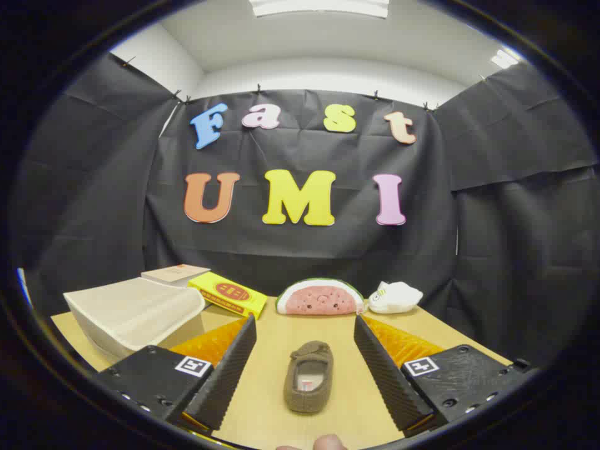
The distance between the lens and the watermelon-shaped plush near (319, 297) is 24.8 inches.
The segment joining the small brown slipper shoe near (309, 377) and the wooden table near (282, 325) has a length of 11.6 inches.
Between the beige book near (175, 274) and the small brown slipper shoe near (309, 377), the lens is nearest to the small brown slipper shoe.
